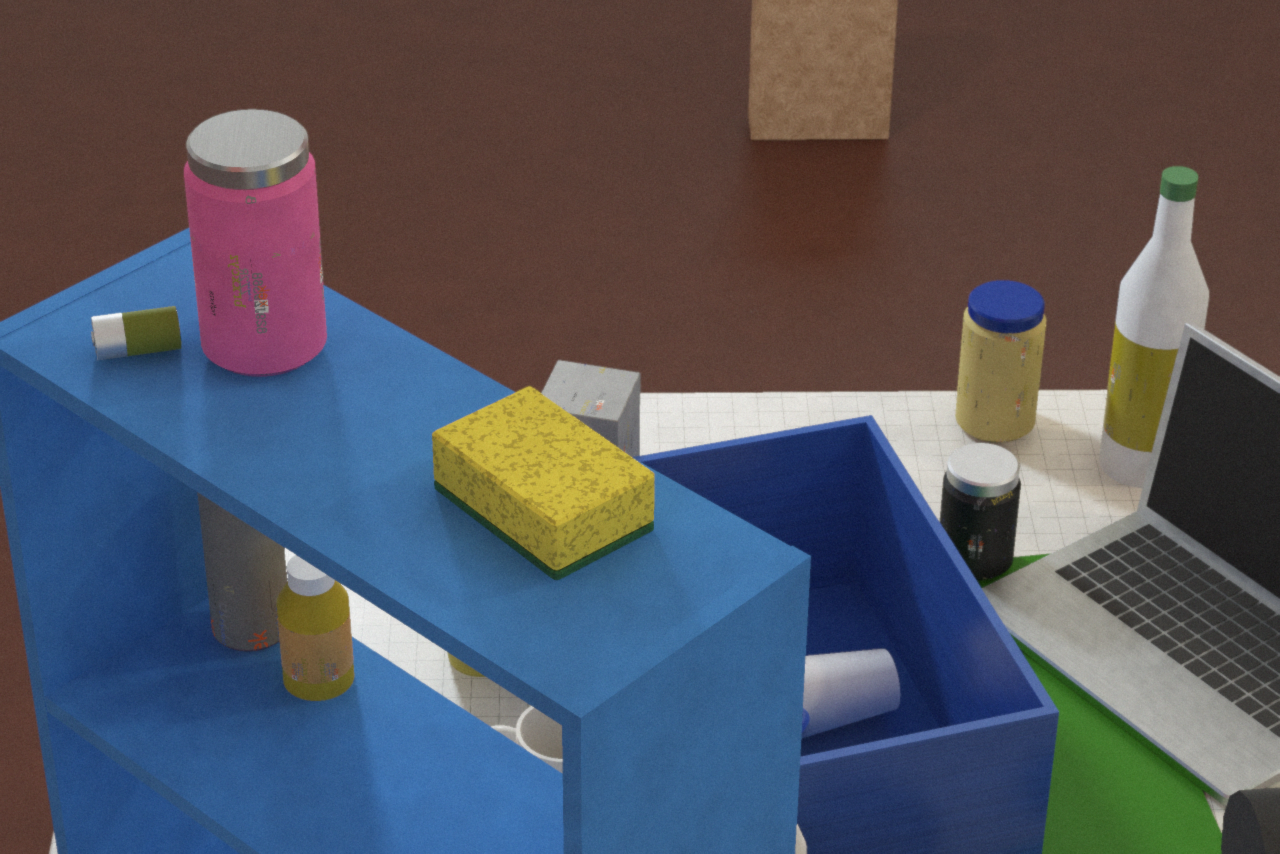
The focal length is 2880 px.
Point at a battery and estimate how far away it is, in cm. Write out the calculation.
Pixel: (136, 333)
Edges: (92, 338), (179, 327)
Size in pixels = √((179 − 92)² + (338 − 327)²) = 88 px
Physical size ≈ 5.1 cm
Distance from the camera = focal length × physical size / size in pixels = 2880 × 5.1 / 88 = 166.9 cm
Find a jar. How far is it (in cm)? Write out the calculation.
Pixel: (1000, 361)
Edges: (960, 357), (1041, 365)
Size in pixels = √((1041 − 960)² + (365 − 357)²) = 81 px
Physical size ≈ 7.2 cm
Distance from the camera = focal length × physical size / size in pixels = 2880 × 7.2 / 81 = 256.0 cm
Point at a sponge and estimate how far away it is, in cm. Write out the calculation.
Pixel: (543, 482)
Edges: (461, 418), (626, 543)
Size in pixels = √((626 − 461)² + (543 − 418)²) = 207 px
Physical size ≈ 11.7 cm
Distance from the camera = focal length × physical size / size in pixels = 2880 × 11.7 / 207 = 162.8 cm
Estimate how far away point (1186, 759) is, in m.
2.257
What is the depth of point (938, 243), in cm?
429.5
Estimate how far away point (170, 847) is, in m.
2.054
